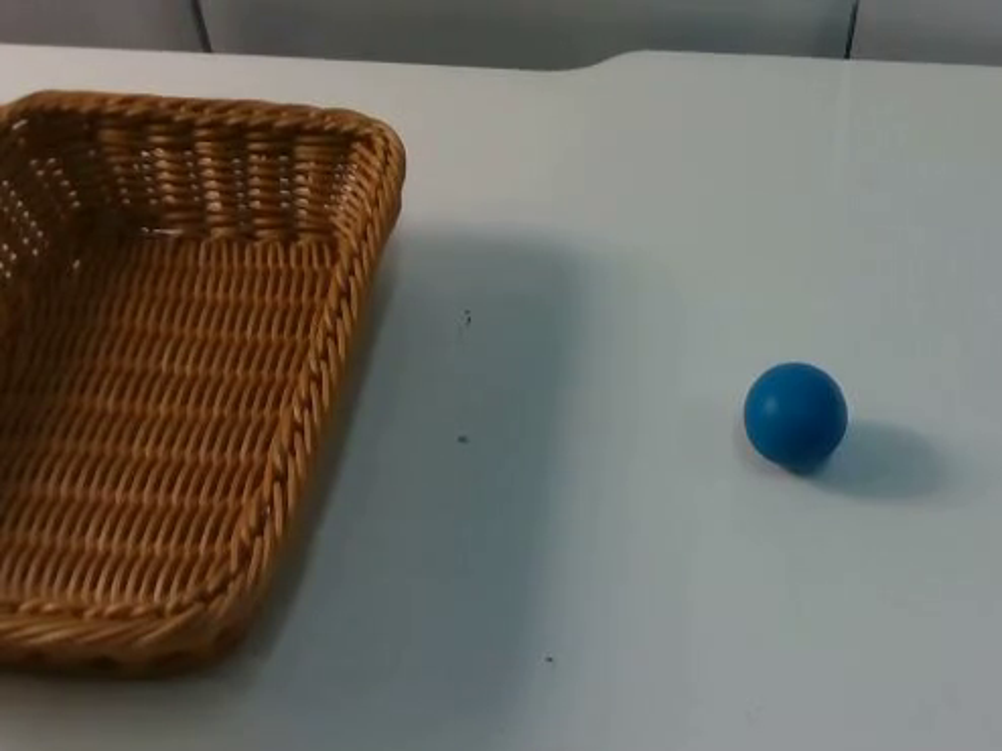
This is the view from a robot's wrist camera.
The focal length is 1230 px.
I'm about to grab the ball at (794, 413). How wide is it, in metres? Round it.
about 0.04 metres

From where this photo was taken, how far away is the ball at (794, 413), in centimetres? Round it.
about 48 centimetres

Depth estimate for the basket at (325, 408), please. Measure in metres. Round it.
about 0.45 metres

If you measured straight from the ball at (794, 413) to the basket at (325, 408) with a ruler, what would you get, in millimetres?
about 177 millimetres

